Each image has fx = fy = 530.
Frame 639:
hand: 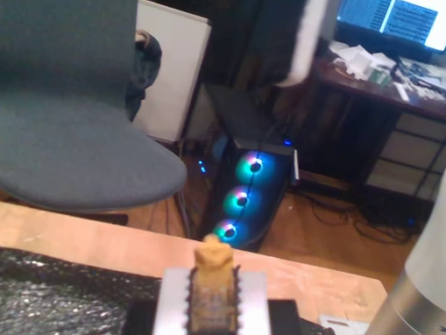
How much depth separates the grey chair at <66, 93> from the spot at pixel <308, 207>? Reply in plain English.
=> It's 0.88m deeper.
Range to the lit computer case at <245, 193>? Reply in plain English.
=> Its depth is about 1.69m.
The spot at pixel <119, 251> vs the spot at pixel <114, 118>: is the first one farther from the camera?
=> No
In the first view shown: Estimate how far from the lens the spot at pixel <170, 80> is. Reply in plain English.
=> 2.15m.
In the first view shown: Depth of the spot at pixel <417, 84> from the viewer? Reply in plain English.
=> 1.88m from the camera.
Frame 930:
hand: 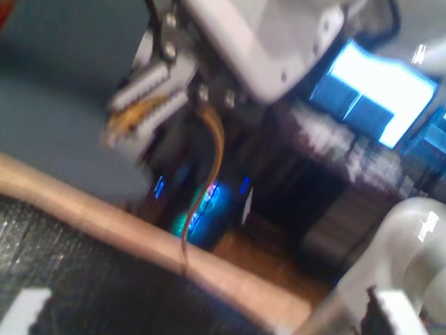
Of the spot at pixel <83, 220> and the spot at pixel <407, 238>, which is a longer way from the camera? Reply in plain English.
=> It would be the spot at pixel <83, 220>.
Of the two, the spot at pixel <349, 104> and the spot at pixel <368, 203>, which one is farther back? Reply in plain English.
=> Looks like the spot at pixel <368, 203>.
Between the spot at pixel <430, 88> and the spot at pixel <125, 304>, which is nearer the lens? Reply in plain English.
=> The spot at pixel <125, 304>.
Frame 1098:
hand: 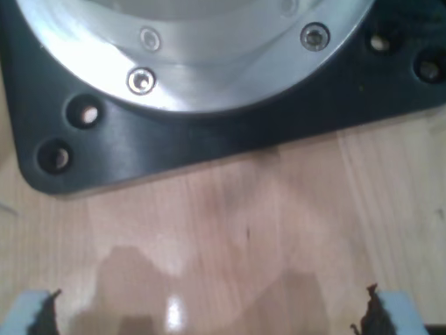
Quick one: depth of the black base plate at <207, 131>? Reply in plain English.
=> 0.17m from the camera.
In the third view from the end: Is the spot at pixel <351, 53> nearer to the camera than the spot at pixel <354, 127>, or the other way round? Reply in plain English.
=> The spot at pixel <351, 53>, it seems.
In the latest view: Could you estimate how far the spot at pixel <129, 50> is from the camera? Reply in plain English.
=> Approximately 0.16m.
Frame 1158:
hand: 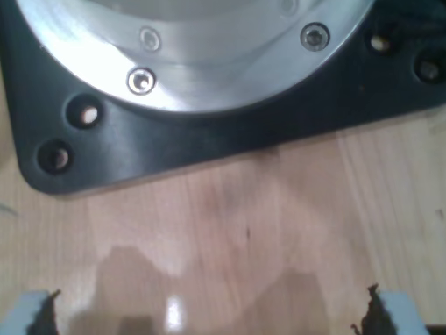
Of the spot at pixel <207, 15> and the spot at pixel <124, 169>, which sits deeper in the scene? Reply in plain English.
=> The spot at pixel <124, 169> sits farther back.
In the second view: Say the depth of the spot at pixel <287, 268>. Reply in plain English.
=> It's 2.57m away.
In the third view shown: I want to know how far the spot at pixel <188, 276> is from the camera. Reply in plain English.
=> About 0.17m.
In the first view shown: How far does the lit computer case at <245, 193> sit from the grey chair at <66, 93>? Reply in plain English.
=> Approximately 0.62m.
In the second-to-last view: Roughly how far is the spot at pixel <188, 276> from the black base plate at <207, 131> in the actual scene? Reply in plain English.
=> It comes to 0.05m.
